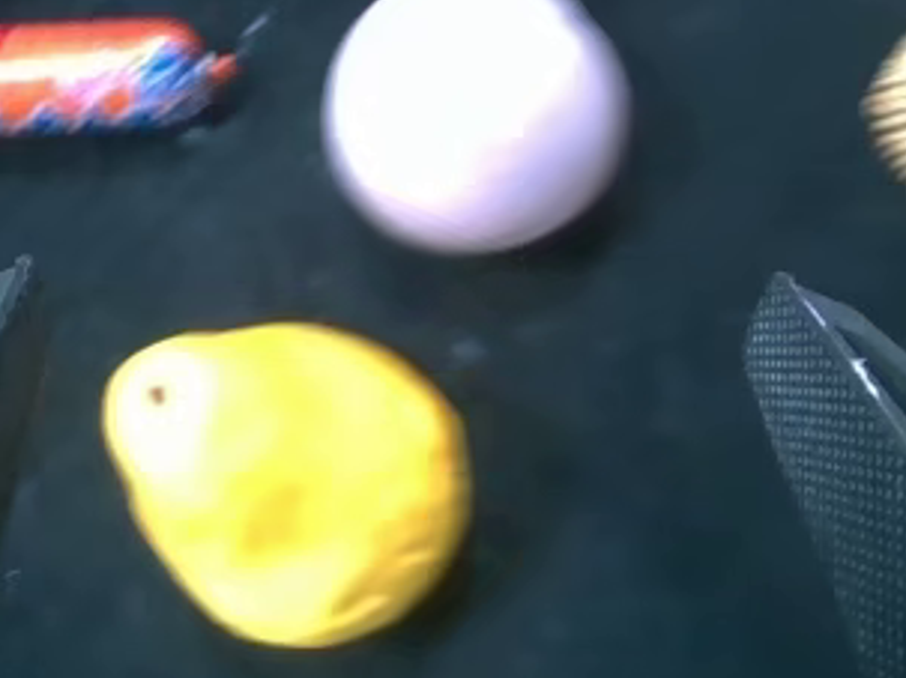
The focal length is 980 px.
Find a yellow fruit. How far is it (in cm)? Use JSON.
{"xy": [285, 488], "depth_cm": 17.6}
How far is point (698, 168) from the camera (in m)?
0.245
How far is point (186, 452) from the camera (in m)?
0.169
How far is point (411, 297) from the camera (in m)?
0.251
